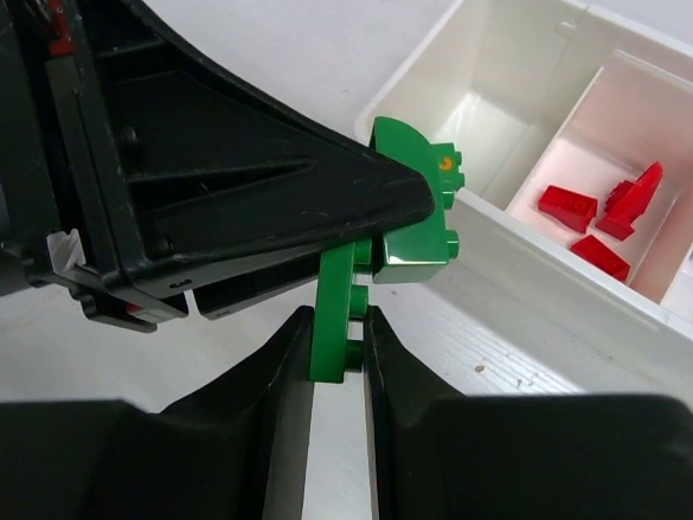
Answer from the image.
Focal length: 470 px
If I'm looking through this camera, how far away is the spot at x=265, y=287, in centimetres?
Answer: 16.2 centimetres
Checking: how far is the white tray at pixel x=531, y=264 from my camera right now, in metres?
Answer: 0.230 metres
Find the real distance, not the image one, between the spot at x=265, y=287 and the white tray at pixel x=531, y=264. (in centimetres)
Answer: 13.8 centimetres
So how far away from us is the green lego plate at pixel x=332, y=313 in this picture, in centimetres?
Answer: 12.9 centimetres
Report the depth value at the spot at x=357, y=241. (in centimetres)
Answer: 13.2 centimetres
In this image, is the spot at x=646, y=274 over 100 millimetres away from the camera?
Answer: yes
